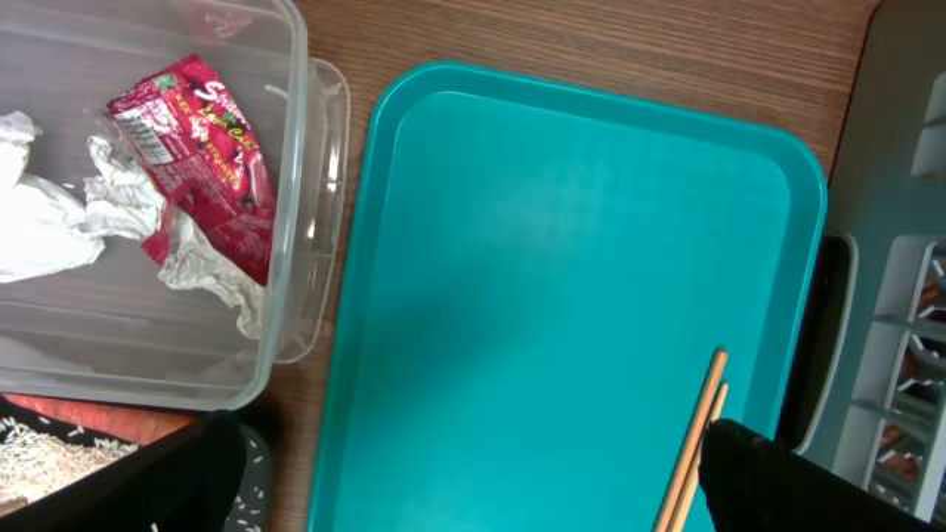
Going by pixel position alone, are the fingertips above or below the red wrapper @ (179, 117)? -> below
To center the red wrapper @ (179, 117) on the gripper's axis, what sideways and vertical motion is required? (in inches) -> left 6.6 inches, up 1.2 inches
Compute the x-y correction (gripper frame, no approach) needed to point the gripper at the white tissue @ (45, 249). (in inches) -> left 9.9 inches, down 1.6 inches
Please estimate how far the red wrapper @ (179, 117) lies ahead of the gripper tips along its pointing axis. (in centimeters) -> 20.9 centimeters
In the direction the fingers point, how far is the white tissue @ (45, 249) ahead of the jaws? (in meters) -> 0.182 meters
